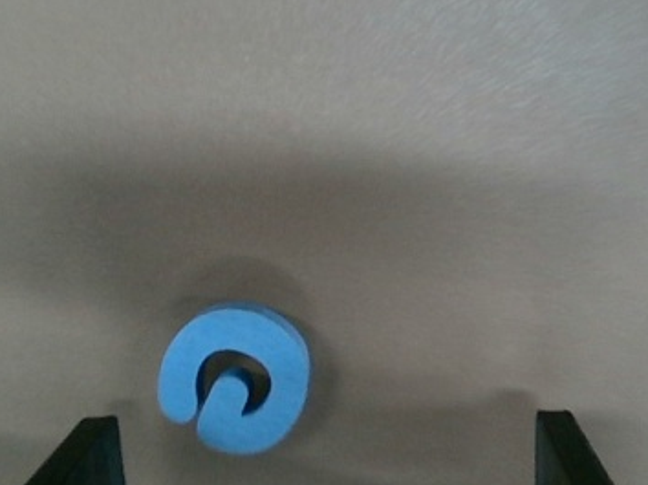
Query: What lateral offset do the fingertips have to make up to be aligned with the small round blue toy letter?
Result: left by 2 cm
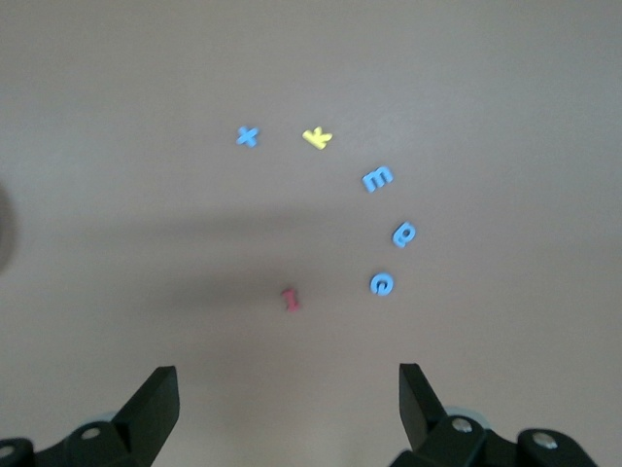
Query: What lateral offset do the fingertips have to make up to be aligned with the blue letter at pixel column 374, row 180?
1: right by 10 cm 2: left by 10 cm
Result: 1
